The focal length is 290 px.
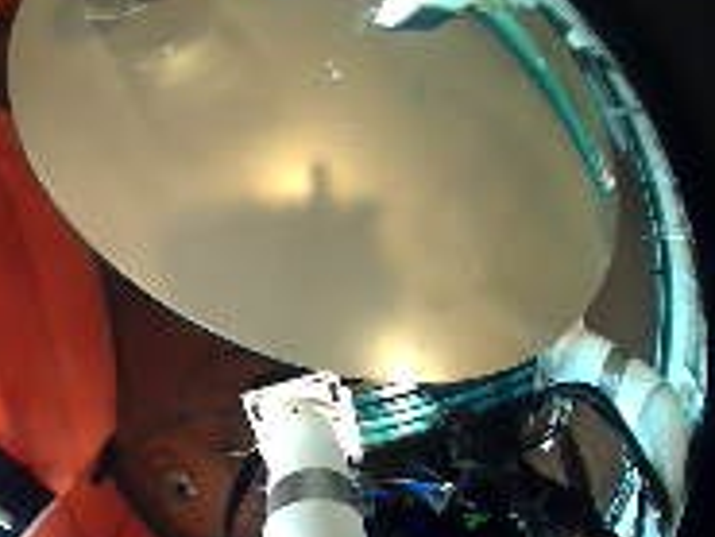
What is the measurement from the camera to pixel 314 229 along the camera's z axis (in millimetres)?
277

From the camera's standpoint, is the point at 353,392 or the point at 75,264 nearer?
the point at 353,392

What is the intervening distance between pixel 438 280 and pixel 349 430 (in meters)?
0.218

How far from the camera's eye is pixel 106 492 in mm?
648

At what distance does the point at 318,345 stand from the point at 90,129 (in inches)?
12.75

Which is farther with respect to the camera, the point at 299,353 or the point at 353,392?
the point at 353,392

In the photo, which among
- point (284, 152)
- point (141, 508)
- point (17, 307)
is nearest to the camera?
point (284, 152)

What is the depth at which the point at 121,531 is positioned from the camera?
651 millimetres

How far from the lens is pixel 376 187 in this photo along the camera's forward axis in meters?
0.292

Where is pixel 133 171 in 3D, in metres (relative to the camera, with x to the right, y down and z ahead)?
(-0.194, -0.109, 0.224)

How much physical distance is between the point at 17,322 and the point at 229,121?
26.50 inches

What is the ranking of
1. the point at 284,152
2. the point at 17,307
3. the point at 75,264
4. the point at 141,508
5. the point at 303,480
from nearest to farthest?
the point at 303,480 → the point at 284,152 → the point at 17,307 → the point at 75,264 → the point at 141,508

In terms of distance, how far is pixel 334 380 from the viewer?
353mm

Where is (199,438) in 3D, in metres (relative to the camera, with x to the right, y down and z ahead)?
(-0.568, 0.671, 0.894)

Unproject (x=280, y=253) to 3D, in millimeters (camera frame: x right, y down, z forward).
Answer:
(-68, -15, 269)

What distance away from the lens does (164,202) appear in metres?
0.234

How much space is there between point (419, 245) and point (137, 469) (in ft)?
4.604

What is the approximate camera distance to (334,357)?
29.0cm

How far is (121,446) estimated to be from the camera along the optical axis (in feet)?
2.560

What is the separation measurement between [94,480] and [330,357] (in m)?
1.255

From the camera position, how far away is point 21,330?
340 mm

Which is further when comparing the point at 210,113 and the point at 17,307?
the point at 17,307

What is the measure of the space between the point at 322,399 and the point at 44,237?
850mm
